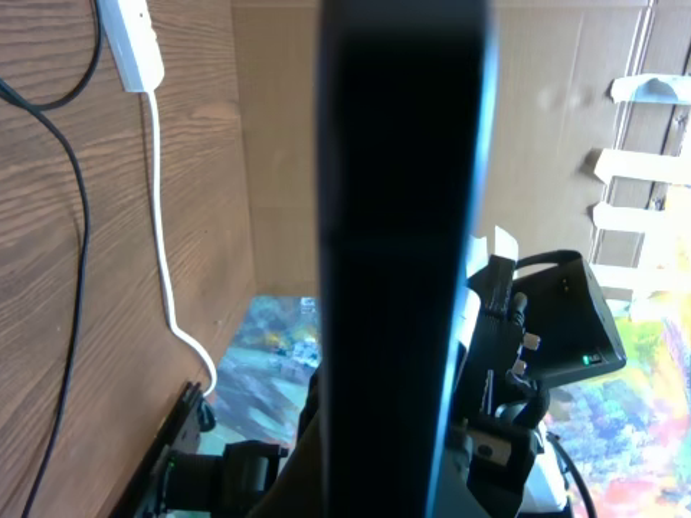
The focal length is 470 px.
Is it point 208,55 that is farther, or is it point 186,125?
point 208,55

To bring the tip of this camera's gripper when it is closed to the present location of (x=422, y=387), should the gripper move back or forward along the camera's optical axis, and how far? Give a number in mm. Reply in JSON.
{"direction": "back", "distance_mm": 39}

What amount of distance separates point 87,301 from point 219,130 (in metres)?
0.44

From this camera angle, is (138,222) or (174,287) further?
(174,287)

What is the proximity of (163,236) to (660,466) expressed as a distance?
4.487ft

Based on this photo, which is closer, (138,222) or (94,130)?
(94,130)

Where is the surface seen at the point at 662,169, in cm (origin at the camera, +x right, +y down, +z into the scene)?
(63.6, -18.0, 92.3)

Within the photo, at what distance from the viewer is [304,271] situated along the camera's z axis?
3.453 feet

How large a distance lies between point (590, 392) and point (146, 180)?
3.637 ft

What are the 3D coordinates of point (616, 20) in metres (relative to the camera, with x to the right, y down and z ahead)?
(0.489, -0.430, 0.831)

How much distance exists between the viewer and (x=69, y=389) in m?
0.42

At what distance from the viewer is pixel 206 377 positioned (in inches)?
30.05

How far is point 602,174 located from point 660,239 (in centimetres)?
20.4

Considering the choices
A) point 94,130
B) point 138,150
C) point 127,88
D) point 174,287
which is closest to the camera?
point 94,130

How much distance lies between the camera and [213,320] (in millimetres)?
788

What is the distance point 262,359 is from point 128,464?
0.62 m

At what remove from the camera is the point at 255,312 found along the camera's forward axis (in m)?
1.11

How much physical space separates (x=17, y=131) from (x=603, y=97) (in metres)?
0.93

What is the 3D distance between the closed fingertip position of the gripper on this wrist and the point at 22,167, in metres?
0.38

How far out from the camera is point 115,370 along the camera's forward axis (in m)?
0.50

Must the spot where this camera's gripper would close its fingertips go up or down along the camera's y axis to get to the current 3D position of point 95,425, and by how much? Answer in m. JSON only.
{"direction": "down", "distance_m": 0.131}

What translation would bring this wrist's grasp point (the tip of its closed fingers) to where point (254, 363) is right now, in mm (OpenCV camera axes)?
(-224, 222, 1054)

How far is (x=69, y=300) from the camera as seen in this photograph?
0.42 metres

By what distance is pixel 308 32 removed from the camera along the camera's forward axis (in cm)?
87.2

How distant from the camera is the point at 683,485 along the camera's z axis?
124.3cm

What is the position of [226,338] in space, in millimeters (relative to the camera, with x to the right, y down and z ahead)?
(-218, 147, 861)

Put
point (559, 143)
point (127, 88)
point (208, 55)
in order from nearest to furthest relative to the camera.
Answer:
point (127, 88) → point (208, 55) → point (559, 143)
